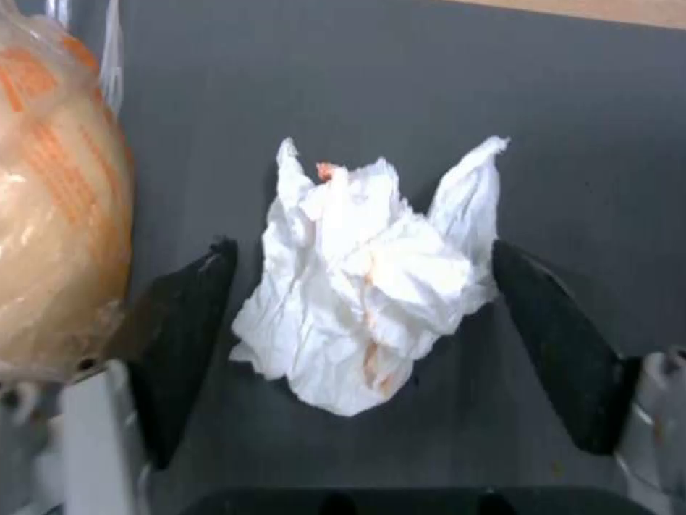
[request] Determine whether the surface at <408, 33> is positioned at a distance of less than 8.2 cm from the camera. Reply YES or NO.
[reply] NO
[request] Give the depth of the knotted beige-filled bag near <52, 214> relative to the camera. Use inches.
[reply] 3 in
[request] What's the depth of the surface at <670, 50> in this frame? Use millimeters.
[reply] 204 mm
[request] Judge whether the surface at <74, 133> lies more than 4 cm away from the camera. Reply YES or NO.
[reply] YES
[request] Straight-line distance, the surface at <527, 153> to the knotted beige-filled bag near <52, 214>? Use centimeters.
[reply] 17 cm
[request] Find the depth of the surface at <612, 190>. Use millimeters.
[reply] 158 mm
